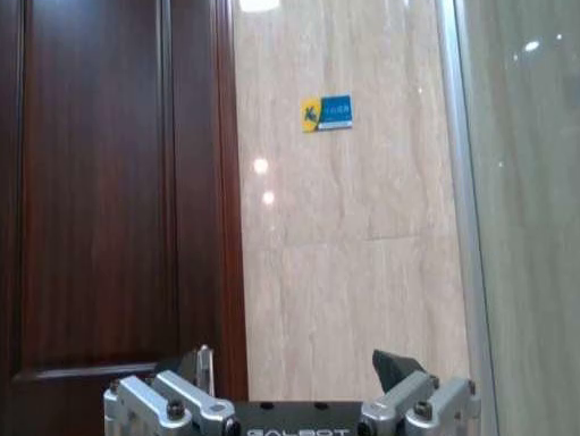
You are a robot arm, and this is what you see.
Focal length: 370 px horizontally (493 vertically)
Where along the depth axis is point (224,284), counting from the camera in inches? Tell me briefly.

It's roughly 32.5 in from the lens.

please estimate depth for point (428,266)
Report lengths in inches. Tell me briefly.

It's roughly 34.2 in from the lens.

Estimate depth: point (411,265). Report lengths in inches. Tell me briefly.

Looks like 34.2 in.

